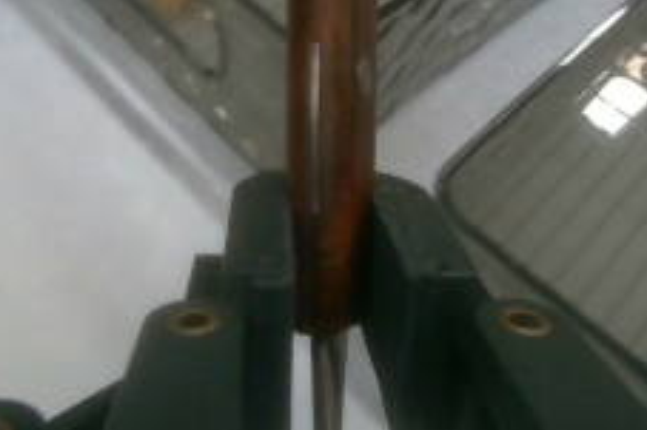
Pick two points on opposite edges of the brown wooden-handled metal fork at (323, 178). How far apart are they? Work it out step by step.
Real size ≈ 1.2 cm
Endpoints: (288, 178), (371, 179)
Apparent size = √((371 - 288)² + (179 - 178)²) = 83 px
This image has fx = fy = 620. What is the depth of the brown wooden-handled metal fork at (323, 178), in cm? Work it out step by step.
Depth = focal length × real size / apparent size = 620 × 1.2 / 83 = 9.0 cm
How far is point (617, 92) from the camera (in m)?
0.26
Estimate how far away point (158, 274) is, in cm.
20.4
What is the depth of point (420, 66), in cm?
22.2
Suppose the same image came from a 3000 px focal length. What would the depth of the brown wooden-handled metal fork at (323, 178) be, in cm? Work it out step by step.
Depth = focal length × real size / apparent size = 3000 × 1.2 / 83 = 43.4 cm
